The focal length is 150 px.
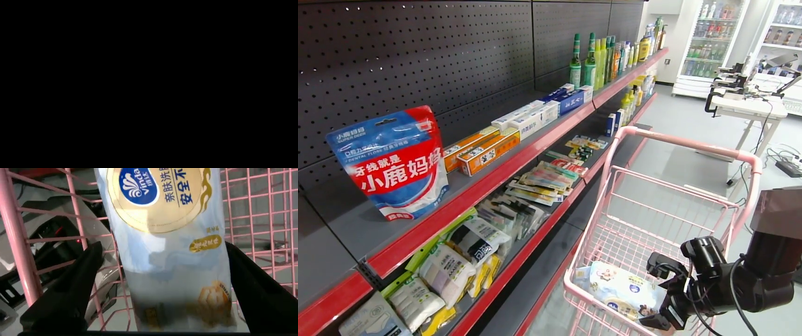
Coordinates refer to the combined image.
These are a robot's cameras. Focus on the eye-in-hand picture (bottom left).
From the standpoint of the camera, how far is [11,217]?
10.0 cm

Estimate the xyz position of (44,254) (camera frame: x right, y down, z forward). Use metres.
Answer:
(-0.450, 0.008, 0.682)

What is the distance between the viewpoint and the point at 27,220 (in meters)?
0.646

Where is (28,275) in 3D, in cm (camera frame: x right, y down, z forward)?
(-8.0, 1.6, 10.5)

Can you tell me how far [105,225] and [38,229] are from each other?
298 millimetres

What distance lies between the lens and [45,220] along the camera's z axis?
63.0 centimetres

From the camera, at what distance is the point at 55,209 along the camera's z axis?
60.6 centimetres

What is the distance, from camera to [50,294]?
8.2 centimetres

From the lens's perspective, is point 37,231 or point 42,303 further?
point 37,231

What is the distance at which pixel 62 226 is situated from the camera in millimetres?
653

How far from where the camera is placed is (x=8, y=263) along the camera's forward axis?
69.6 cm

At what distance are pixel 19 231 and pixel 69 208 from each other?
1.869ft

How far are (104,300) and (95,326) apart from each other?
298 millimetres

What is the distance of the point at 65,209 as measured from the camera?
606 mm

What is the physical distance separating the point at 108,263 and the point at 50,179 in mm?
580
